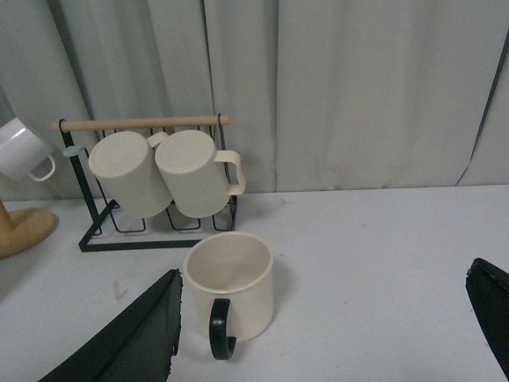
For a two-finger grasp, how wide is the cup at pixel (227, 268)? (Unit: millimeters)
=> 79 mm wide.
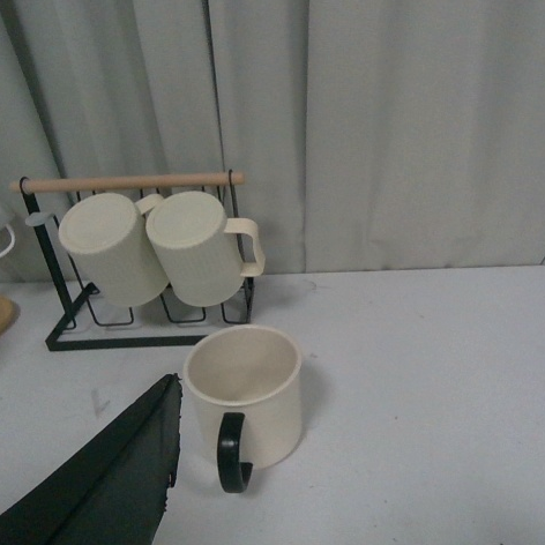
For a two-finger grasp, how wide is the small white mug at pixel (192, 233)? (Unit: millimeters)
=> 96 mm wide.
